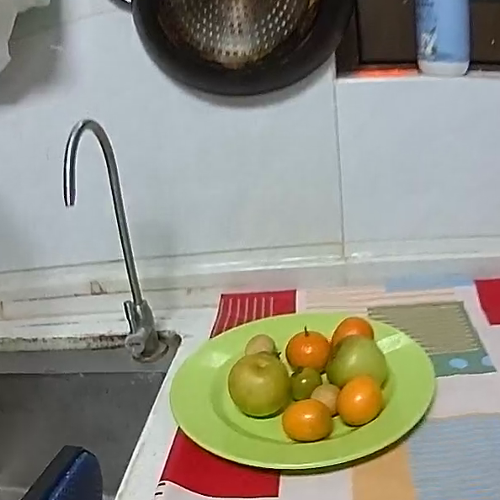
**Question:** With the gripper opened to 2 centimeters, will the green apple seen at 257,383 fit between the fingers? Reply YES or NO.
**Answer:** NO

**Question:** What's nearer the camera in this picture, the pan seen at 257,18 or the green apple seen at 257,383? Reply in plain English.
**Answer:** The green apple sits closer.

